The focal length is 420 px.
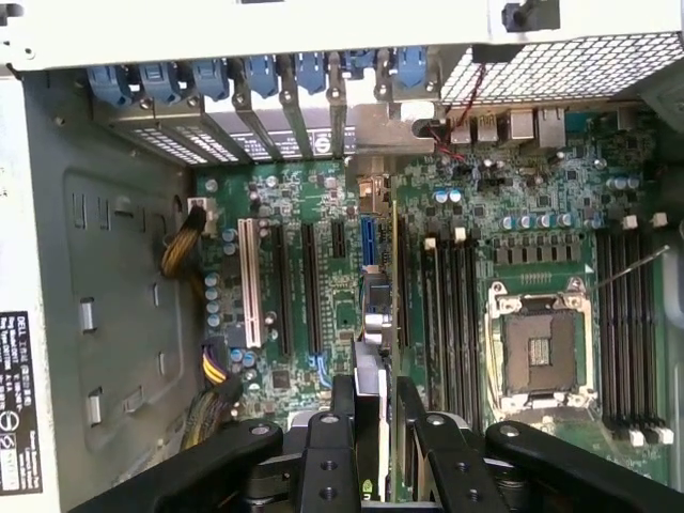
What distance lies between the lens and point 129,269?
8.17 inches

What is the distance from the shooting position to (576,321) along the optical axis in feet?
0.963

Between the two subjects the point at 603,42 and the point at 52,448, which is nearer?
the point at 52,448

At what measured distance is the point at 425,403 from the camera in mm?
292

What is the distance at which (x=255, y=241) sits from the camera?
284 millimetres

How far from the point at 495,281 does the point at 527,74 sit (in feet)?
0.451

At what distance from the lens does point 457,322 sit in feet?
0.950

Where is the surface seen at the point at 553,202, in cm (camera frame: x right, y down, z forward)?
(14.7, -4.1, 29.1)

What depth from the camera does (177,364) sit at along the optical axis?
0.840 ft

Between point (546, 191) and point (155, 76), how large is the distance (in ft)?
0.825

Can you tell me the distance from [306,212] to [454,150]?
110 mm

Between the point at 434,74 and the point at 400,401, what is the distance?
0.134m

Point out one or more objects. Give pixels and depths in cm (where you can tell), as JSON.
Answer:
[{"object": "gpu", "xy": [371, 322]}, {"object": "open processor socket", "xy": [540, 353], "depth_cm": 29.3}]

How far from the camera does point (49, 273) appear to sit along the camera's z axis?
0.150 m

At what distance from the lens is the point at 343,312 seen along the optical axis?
0.959 feet

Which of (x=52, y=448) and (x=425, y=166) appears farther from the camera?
(x=425, y=166)

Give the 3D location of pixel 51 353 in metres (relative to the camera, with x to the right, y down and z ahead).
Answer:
(-0.103, 0.033, 0.148)

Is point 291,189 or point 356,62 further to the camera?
point 291,189
